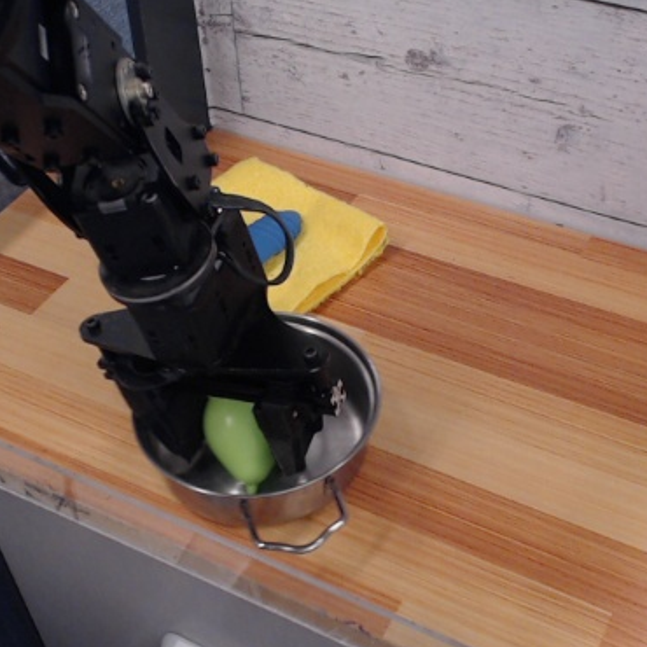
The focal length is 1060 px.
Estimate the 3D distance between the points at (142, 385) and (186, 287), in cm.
7.4
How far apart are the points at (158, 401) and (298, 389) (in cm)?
6.4
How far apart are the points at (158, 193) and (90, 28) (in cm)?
6.0
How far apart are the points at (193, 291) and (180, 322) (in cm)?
1.9
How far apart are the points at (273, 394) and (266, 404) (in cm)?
0.5
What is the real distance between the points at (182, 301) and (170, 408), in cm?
8.5
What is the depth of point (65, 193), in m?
0.337
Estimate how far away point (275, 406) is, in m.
0.382
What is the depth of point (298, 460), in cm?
40.9
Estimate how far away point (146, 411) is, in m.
0.417
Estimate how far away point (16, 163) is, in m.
0.309
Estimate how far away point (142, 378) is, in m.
0.407
